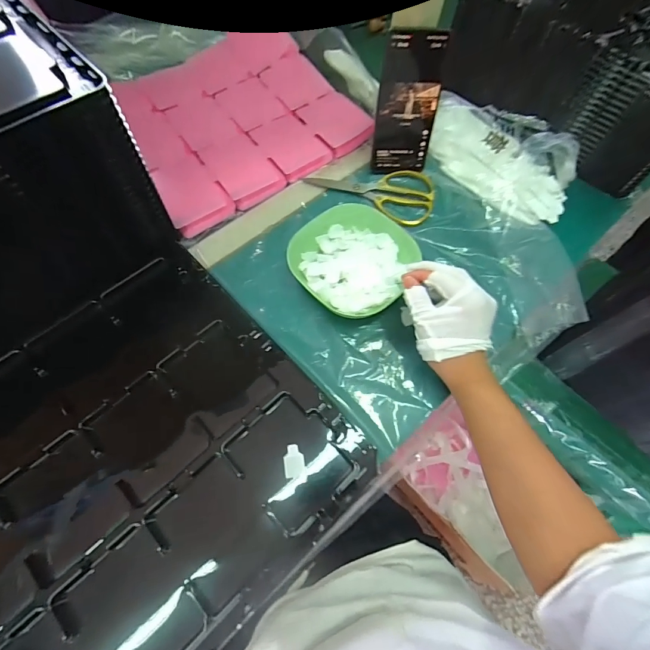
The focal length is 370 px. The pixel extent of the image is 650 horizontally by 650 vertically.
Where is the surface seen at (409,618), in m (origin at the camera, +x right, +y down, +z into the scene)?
(0.084, 0.292, 0.371)

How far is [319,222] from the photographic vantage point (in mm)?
475

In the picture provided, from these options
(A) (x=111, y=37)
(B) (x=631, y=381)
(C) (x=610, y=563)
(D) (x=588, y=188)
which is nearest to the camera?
(C) (x=610, y=563)

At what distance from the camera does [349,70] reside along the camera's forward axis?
60.9cm

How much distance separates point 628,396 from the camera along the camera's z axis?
2.487 feet

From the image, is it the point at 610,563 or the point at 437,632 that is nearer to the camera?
the point at 610,563

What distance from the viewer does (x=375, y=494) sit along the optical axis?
0.38m

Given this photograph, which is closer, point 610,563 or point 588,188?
point 610,563

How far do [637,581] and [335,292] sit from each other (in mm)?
345

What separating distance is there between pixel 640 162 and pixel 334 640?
67.3 cm

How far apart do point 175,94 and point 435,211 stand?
0.44 m

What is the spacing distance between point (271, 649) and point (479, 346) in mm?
346

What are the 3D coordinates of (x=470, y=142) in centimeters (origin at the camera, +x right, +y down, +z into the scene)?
(20.6, -25.8, 52.5)

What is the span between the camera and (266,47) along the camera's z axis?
0.63 metres

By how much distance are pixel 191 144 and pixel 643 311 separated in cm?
75.4

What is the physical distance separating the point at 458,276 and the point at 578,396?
0.64 metres

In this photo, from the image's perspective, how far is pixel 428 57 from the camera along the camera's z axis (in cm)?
44.5

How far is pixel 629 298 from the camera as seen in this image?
62.4cm

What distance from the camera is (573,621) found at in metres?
0.26

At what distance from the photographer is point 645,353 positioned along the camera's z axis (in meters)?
0.70

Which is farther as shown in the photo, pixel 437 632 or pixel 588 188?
pixel 588 188

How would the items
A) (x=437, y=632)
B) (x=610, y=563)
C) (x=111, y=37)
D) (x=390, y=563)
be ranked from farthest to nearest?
(x=111, y=37) → (x=390, y=563) → (x=437, y=632) → (x=610, y=563)

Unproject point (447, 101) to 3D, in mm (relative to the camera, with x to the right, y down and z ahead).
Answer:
(180, -330, 547)
